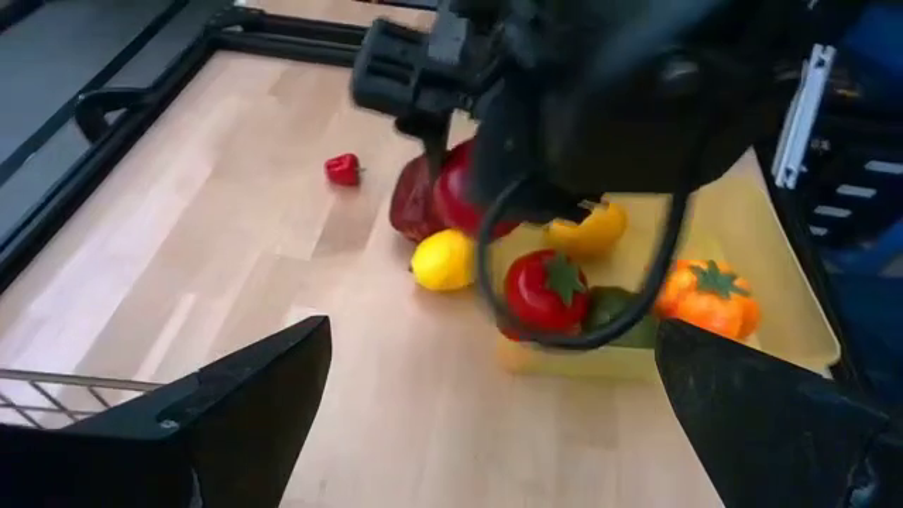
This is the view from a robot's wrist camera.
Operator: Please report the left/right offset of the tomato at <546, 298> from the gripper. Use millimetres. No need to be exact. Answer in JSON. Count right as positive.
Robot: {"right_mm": 58}
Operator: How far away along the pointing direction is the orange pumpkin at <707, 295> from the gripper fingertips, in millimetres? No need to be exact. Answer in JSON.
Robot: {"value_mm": 228}
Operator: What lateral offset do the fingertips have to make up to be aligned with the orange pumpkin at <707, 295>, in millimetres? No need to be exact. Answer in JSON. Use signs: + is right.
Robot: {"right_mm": 186}
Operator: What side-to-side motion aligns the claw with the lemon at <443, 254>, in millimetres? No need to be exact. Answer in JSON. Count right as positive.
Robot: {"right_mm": -21}
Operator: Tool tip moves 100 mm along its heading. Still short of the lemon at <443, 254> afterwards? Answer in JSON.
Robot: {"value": true}
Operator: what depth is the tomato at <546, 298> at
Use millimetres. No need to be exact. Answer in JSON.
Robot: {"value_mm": 345}
